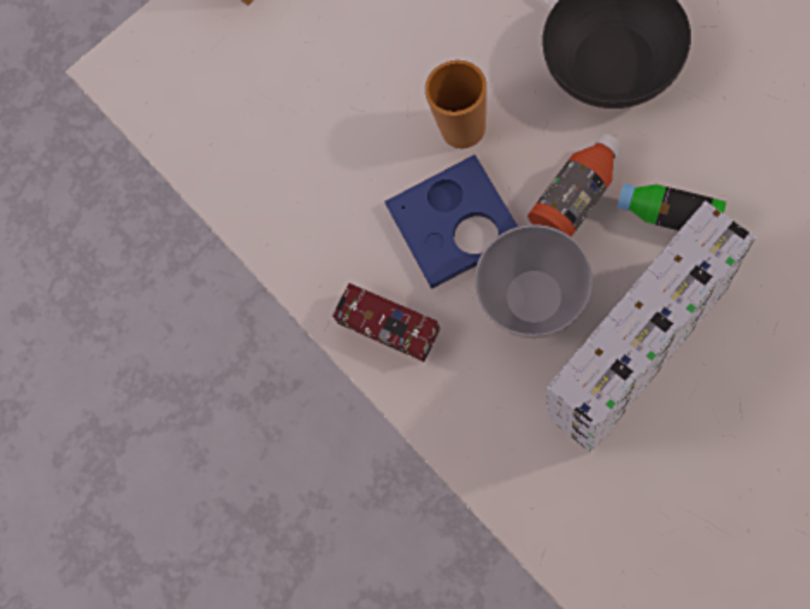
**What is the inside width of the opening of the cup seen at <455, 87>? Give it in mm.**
63 millimetres

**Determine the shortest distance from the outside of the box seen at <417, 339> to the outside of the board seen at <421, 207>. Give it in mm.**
40 millimetres

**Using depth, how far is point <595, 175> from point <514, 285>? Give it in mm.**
156 millimetres

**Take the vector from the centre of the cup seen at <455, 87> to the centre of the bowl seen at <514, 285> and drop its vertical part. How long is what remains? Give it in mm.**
240 millimetres

